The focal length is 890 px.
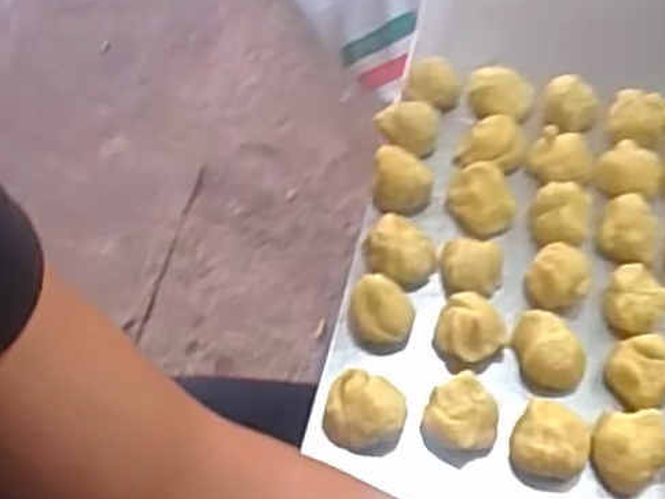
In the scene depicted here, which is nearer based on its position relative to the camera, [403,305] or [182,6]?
[403,305]

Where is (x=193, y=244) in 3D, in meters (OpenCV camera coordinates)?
(-0.235, -0.009, 1.492)

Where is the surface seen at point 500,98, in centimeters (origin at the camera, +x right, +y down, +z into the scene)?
(11.7, -10.5, 62.8)

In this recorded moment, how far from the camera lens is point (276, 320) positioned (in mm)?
1403

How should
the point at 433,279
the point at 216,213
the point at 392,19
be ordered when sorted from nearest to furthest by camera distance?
1. the point at 433,279
2. the point at 392,19
3. the point at 216,213

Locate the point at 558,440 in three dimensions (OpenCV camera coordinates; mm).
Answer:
(119, 101, 474)

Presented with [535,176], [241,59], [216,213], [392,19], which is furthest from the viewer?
[241,59]

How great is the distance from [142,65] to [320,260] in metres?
0.518

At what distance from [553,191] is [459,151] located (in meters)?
0.073

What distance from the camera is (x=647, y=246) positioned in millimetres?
567

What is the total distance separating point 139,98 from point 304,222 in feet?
1.307

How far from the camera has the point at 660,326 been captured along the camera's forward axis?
53.6cm

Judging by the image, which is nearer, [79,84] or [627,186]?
[627,186]

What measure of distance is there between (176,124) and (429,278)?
1.159 m

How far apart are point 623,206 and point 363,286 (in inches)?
7.19

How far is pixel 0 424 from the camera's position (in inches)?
13.21

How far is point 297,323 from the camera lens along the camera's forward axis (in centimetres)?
140.4

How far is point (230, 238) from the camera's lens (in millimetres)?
1507

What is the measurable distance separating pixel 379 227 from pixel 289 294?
35.10 inches

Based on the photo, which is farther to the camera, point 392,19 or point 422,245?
point 392,19

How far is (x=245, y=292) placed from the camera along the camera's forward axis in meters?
1.456

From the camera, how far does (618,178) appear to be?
0.596 meters

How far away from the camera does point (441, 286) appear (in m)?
0.558
